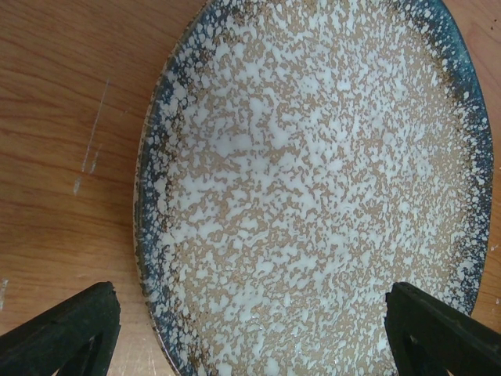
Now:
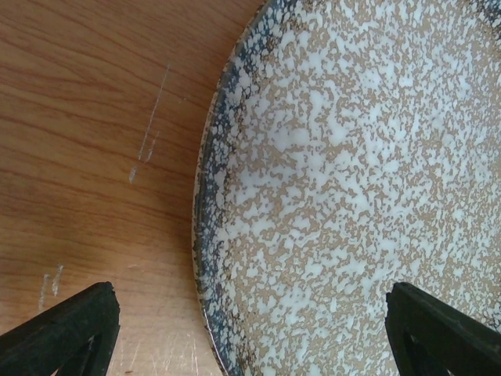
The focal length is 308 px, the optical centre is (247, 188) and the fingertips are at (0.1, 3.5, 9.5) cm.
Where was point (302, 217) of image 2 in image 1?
[249, 218]
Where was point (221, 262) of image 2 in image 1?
[167, 265]
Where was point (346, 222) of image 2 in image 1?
[294, 220]
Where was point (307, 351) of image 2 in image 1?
[263, 346]
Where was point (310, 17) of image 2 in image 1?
[243, 30]
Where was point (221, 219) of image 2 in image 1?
[165, 224]
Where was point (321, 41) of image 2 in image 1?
[257, 51]
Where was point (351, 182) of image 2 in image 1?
[296, 182]
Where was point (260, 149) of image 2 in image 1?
[202, 155]
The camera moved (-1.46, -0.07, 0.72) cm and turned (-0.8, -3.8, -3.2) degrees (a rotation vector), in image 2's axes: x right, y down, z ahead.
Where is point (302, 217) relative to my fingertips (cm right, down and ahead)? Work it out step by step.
In image 1: (249, 218)
Lens distortion: small
Corrected for the turn = (249, 218) rotated by (0.8, 3.8, 3.2) degrees = (268, 214)
Parallax in x = 268 - 302 = -34 px
Pixels from centre = 268 - 247 = 21 px
Depth = (focal length * move right - pixels from centre * move ahead) / parallax = (308 * (-1.46) - 21 * 0.72) / (-34) = (-449.68 - 15.12) / (-34) = -464.8 / (-34) = 13.7 cm
Right of the camera = (x - centre x) * depth / focal length = (302 - 247) * 13.7 / 308 = 2.4 cm
Down from the camera = (y - centre y) * depth / focal length = (217 - 188) * 13.7 / 308 = 1.3 cm
Offset = (right, down, depth) - fingertips = (2.4, 1.3, 13.7) - (0.1, 3.5, 9.5) = (2.3, -2.2, 4.2) cm
Between the fingers? no
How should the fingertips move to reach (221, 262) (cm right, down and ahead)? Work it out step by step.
In image 1: (167, 265)
Lens distortion: small
Corrected for the turn = (167, 265) rotated by (0.8, 3.8, 3.2) degrees = (185, 255)
Parallax in x = 185 - 221 = -36 px
Pixels from centre = 185 - 247 = -62 px
Depth = (focal length * move right - pixels from centre * move ahead) / parallax = (308 * (-1.46) - (-62) * 0.72) / (-36) = (-449.68 - (-44.64)) / (-36) = -405.04 / (-36) = 11.3 cm
Right of the camera = (x - centre x) * depth / focal length = (221 - 247) * 11.3 / 308 = -1.0 cm
Down from the camera = (y - centre y) * depth / focal length = (262 - 188) * 11.3 / 308 = 2.7 cm
Offset = (right, down, depth) - fingertips = (-1.0, 2.7, 11.3) - (0.1, 3.5, 9.5) = (-1.1, -0.8, 1.8) cm
Between the fingers? no
